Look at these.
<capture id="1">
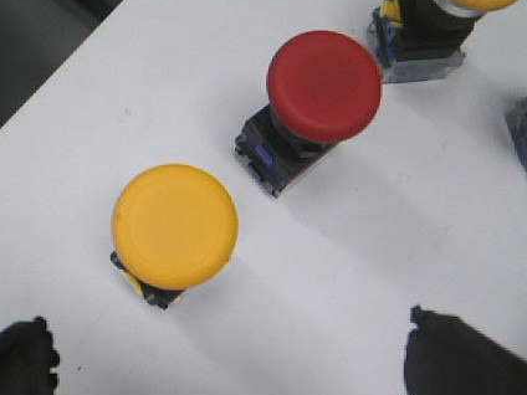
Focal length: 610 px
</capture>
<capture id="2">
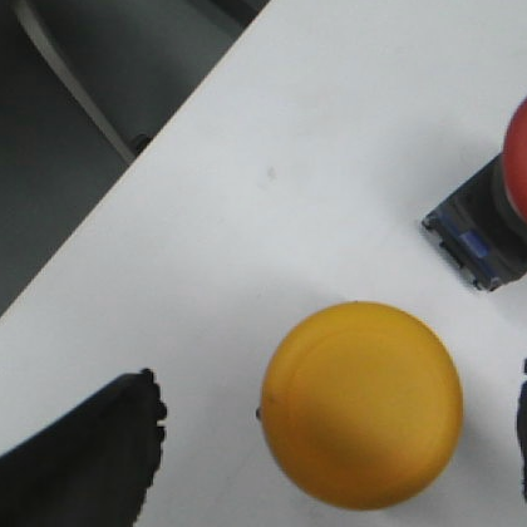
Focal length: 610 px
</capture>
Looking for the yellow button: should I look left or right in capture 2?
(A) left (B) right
B
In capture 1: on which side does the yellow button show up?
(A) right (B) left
B
